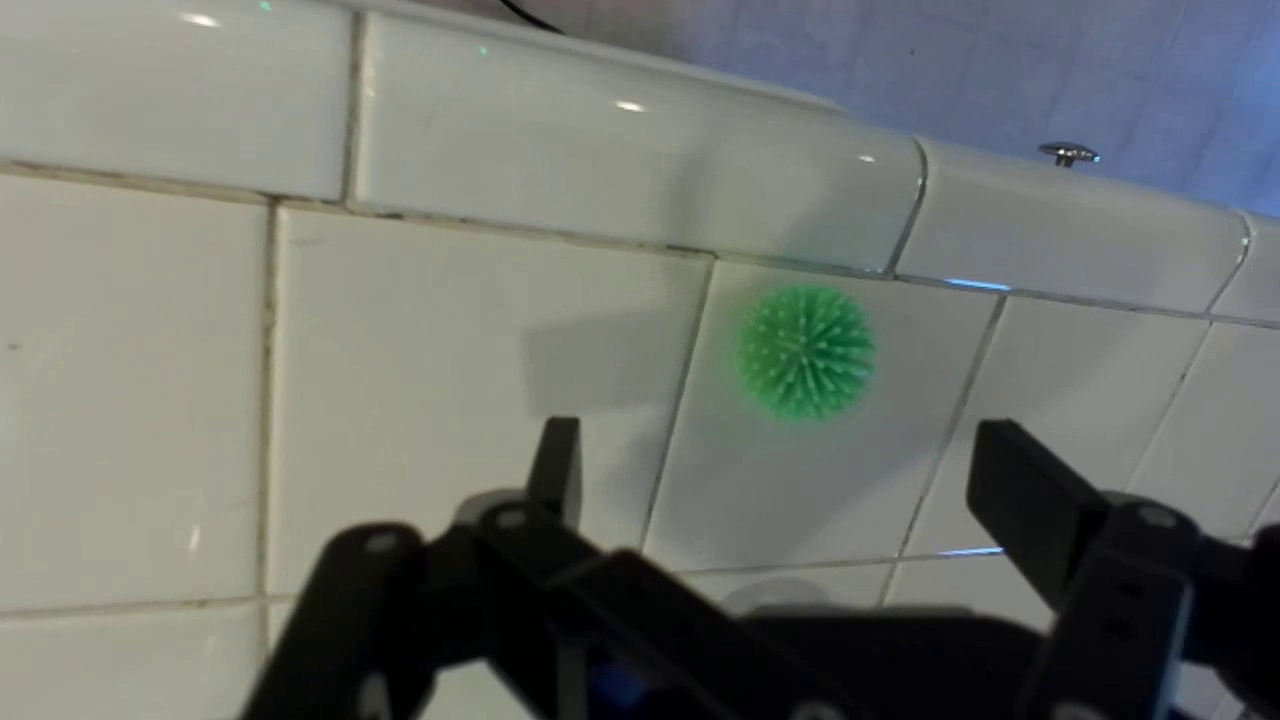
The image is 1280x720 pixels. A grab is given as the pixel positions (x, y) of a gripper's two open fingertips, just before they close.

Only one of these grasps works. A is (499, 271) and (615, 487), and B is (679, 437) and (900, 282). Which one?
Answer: B

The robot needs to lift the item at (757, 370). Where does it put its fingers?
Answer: [[716, 412], [845, 250]]

